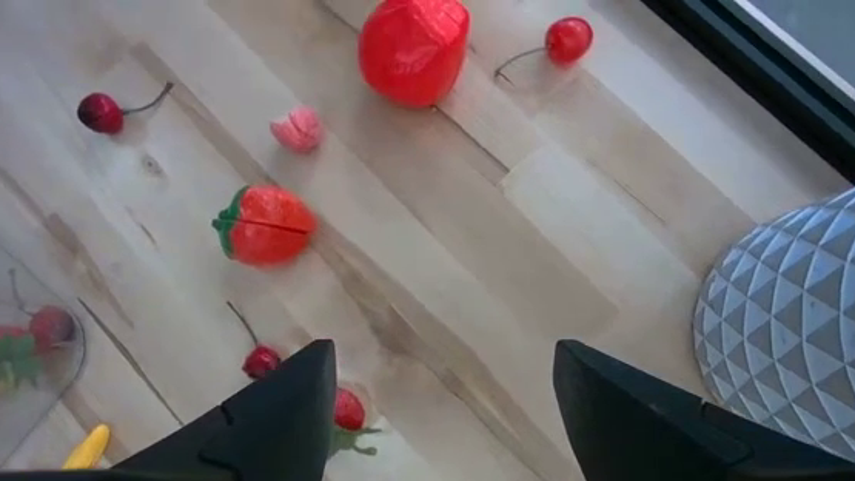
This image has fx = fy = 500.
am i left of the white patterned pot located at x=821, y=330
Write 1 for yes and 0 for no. 1
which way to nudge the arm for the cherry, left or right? left
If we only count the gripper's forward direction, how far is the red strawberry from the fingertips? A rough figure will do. approximately 0.15 metres
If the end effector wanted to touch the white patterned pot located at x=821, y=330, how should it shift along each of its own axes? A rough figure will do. 0.13 metres right; 0.02 metres down; 0.06 metres forward
